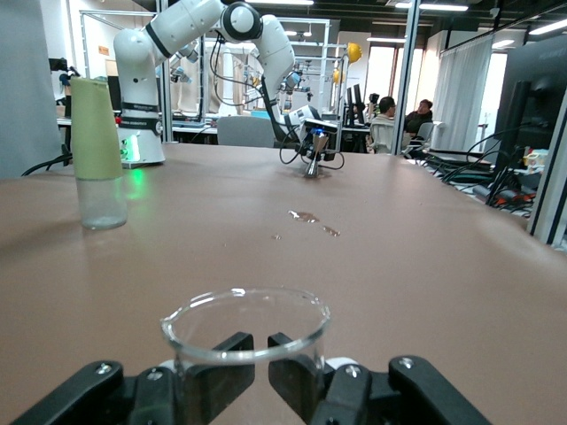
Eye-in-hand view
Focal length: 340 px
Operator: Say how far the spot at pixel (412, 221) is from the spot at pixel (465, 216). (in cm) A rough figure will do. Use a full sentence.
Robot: The 3D distance between the spot at pixel (412, 221) and the spot at pixel (465, 216) comes to 15 cm.
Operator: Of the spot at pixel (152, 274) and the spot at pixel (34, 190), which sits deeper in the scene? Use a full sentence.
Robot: Of the spot at pixel (152, 274) and the spot at pixel (34, 190), the more remote from the camera is the spot at pixel (34, 190).
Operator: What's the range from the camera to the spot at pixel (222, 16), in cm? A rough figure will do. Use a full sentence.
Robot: From the look of it, the spot at pixel (222, 16) is 106 cm from the camera.
